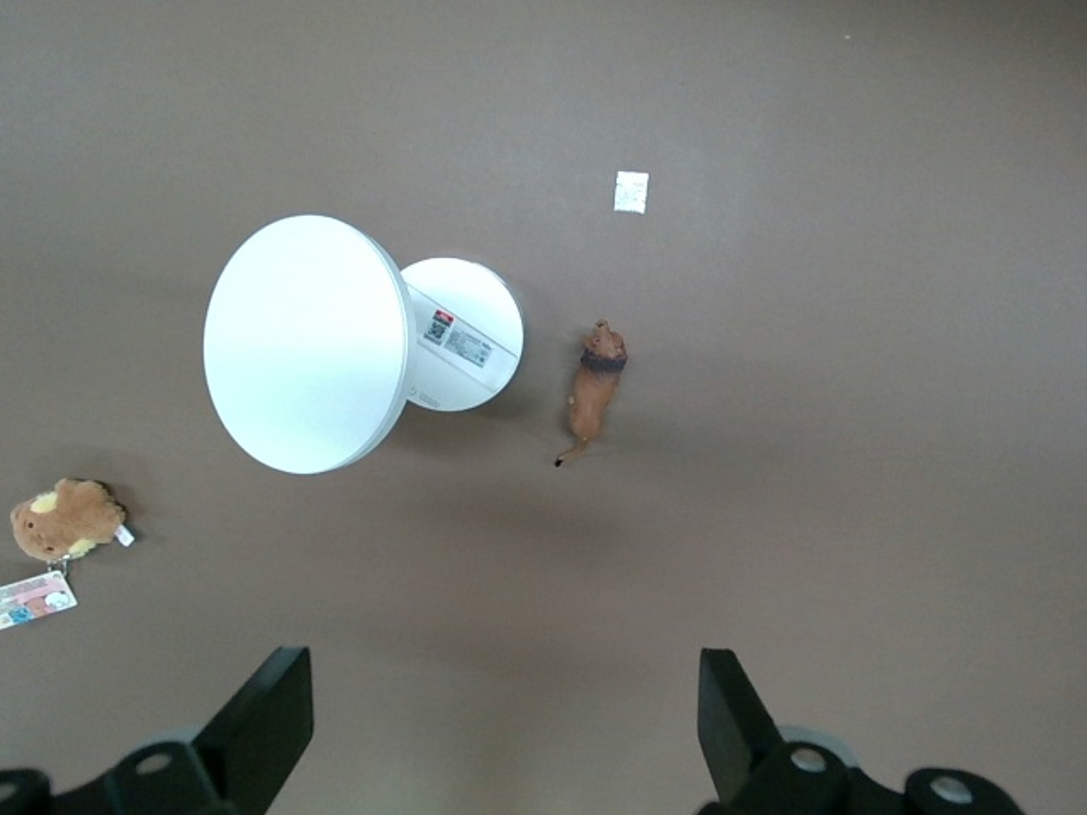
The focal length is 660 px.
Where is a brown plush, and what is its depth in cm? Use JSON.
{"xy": [65, 522], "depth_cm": 54.6}
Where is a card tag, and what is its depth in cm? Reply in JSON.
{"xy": [43, 595], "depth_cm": 59.0}
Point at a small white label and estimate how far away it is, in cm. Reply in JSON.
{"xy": [632, 185], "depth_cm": 51.1}
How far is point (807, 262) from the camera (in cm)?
52.1
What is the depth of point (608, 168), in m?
0.509
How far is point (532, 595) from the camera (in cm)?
58.4
